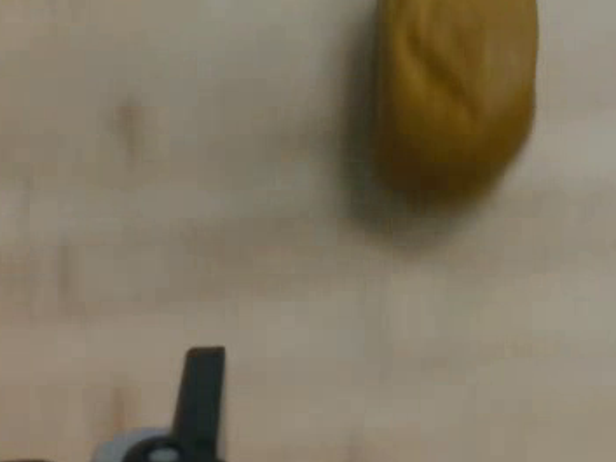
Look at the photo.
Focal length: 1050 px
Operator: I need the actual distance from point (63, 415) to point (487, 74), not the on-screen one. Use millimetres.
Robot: 179mm.
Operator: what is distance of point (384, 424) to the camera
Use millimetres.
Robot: 349mm.
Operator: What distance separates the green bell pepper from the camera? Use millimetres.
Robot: I don't see a green bell pepper.
